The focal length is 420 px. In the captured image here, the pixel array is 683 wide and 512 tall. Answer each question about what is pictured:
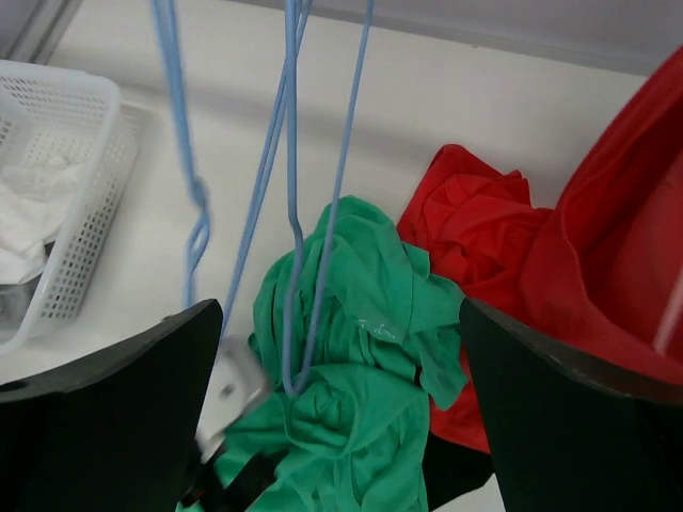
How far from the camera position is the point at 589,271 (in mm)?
364

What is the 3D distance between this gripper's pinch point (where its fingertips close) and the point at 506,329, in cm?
5.9

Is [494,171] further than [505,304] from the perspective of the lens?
Yes

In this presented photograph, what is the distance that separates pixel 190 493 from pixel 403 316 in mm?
233

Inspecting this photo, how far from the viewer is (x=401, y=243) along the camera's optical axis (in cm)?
43.3

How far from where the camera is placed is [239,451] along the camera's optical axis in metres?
0.438

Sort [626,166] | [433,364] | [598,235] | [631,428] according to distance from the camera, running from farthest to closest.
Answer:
[433,364] → [598,235] → [626,166] → [631,428]

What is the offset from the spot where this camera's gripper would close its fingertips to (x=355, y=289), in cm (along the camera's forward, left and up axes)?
(29.7, -1.5, -1.2)

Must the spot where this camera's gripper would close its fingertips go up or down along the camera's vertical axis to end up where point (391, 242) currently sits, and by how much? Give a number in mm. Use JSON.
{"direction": "up", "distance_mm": 37}

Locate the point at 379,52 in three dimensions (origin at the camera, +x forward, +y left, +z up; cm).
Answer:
(58.5, -5.2, 29.5)

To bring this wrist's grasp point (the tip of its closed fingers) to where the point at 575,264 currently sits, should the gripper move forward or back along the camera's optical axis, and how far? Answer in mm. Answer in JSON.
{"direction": "forward", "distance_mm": 143}

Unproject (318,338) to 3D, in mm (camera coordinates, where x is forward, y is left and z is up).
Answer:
(466, 27, -86)

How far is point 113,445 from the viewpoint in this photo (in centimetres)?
8.2

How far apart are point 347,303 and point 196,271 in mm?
220

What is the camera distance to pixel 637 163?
31.5 cm

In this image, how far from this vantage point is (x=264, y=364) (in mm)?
456

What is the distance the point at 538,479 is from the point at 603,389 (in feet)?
0.111

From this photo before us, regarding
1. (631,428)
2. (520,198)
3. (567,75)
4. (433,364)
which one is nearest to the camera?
(631,428)

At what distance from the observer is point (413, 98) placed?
0.560 meters

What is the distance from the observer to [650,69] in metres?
0.528

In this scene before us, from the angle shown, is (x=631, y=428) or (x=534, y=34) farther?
(x=534, y=34)

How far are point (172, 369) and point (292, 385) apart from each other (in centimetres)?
36.3

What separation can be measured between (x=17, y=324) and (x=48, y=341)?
6.4cm

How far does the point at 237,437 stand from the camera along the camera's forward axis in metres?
0.447

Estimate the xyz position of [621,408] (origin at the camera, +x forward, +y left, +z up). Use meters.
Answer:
(0.064, -0.043, -0.023)

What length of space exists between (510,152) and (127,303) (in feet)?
1.744

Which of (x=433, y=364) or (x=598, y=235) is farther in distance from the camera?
(x=433, y=364)
